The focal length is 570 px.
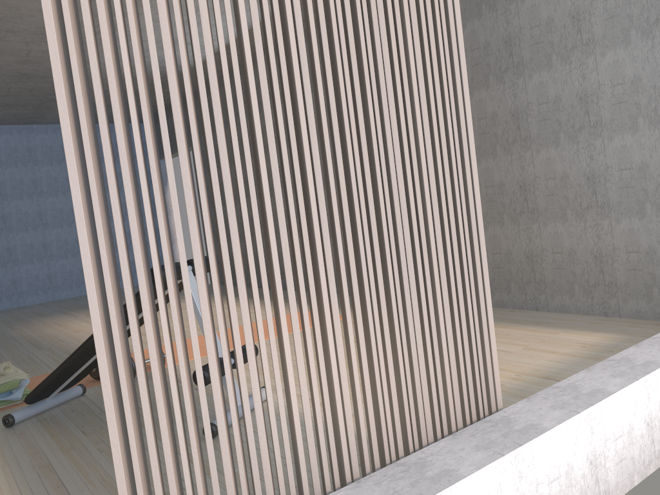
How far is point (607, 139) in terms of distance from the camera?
3475 mm

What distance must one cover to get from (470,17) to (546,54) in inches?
28.0

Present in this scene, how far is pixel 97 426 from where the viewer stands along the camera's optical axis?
9.09ft

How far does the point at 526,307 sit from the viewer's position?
13.5 ft

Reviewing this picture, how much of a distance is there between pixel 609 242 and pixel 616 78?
0.98m

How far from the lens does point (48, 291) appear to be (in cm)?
899

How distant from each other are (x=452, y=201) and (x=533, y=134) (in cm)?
259

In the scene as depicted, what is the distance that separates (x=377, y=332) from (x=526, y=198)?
291 cm

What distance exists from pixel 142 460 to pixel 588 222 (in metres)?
3.30

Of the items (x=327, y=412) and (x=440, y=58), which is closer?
(x=327, y=412)

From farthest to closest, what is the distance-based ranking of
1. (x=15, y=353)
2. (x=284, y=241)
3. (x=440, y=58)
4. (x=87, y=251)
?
(x=15, y=353) → (x=440, y=58) → (x=284, y=241) → (x=87, y=251)

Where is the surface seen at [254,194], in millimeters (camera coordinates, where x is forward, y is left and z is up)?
(1228, 163, 114)

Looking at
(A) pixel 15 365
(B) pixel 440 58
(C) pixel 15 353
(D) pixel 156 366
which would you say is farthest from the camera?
(C) pixel 15 353

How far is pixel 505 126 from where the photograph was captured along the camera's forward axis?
404 cm

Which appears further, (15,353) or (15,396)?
(15,353)

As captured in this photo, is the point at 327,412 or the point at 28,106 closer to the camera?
the point at 327,412

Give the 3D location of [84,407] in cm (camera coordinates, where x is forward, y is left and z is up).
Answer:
(310, 133, -87)

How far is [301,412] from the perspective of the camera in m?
2.61

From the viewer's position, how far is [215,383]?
1.17 m

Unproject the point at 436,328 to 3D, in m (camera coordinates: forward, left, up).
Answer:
(1.54, -0.29, -0.22)

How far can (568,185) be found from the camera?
372 centimetres

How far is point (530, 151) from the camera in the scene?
3.91 m

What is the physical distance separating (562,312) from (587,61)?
5.35 feet
